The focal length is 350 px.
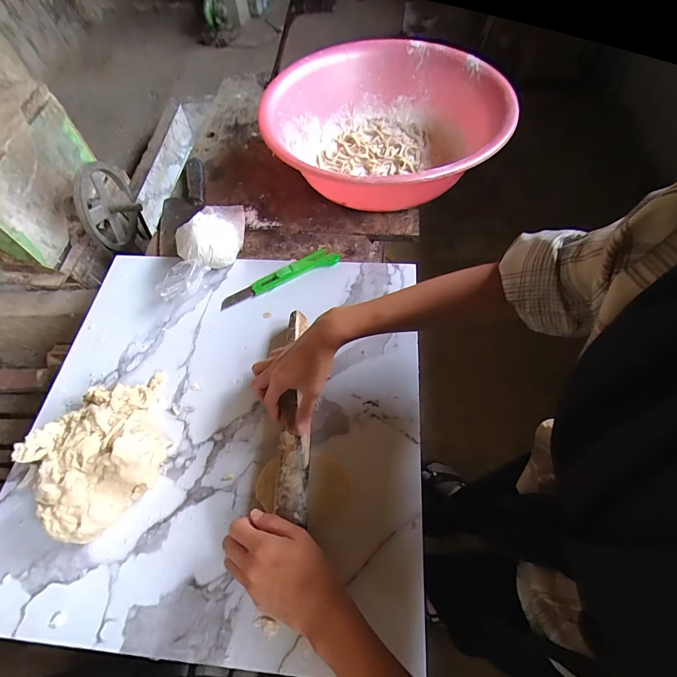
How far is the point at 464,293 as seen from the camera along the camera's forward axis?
14.32 inches

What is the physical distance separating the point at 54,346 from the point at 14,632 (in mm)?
749

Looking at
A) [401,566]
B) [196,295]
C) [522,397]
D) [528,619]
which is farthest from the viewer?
[522,397]

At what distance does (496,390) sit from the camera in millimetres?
1308

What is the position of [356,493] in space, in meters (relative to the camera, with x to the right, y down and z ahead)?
(0.020, 0.176, 0.401)

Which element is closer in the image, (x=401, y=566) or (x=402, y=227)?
(x=401, y=566)

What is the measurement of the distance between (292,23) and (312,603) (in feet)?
2.838

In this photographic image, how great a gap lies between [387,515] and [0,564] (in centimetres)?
42.6

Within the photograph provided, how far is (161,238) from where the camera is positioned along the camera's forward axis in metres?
0.623

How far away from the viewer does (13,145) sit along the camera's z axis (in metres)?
0.710

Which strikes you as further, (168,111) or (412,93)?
(168,111)

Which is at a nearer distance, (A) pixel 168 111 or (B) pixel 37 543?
(B) pixel 37 543

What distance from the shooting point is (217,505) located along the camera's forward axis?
0.402m

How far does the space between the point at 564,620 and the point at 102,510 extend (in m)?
0.485

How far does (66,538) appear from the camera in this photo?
0.367 metres

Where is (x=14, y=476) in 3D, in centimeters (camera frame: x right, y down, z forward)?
(-39.5, 16.8, 42.9)

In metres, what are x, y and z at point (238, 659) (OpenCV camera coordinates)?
(-0.096, 0.306, 0.337)

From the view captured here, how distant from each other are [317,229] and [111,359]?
0.375m

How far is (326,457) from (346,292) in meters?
0.240

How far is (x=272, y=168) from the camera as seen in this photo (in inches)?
26.53

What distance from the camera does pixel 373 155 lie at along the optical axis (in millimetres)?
682

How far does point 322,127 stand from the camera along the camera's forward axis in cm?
72.1

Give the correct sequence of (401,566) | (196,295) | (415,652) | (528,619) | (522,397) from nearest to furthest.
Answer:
(415,652) → (401,566) → (528,619) → (196,295) → (522,397)
